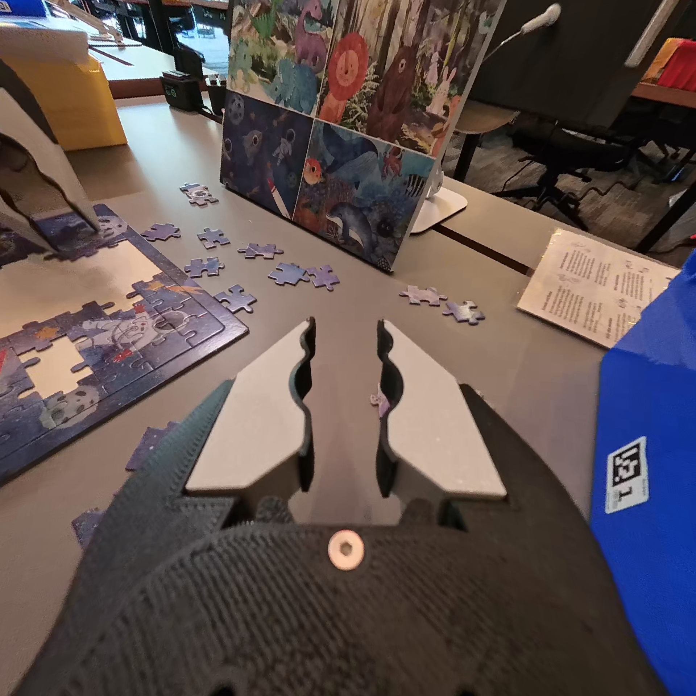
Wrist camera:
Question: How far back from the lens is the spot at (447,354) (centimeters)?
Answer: 25.6 cm.

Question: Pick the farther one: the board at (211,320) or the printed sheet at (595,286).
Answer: The printed sheet is farther.

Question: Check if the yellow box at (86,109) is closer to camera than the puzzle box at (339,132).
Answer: No

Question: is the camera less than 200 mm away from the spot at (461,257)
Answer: No

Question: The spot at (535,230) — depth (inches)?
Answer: Estimated at 16.3 in.

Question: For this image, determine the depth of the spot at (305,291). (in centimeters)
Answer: It's 29.6 cm away.

